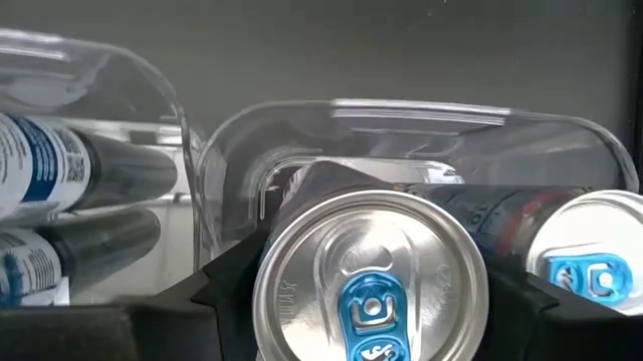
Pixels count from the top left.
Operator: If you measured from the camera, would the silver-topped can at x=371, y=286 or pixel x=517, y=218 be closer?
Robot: The silver-topped can at x=371, y=286
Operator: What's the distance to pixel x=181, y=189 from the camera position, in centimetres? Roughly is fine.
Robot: Around 22 centimetres
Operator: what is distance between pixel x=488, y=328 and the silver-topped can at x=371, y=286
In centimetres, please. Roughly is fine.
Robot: Around 3 centimetres
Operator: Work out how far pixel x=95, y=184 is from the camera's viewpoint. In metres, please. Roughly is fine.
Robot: Around 0.21 metres
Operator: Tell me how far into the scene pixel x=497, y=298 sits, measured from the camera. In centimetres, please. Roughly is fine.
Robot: Around 7 centimetres
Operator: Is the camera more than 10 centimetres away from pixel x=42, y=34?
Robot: Yes
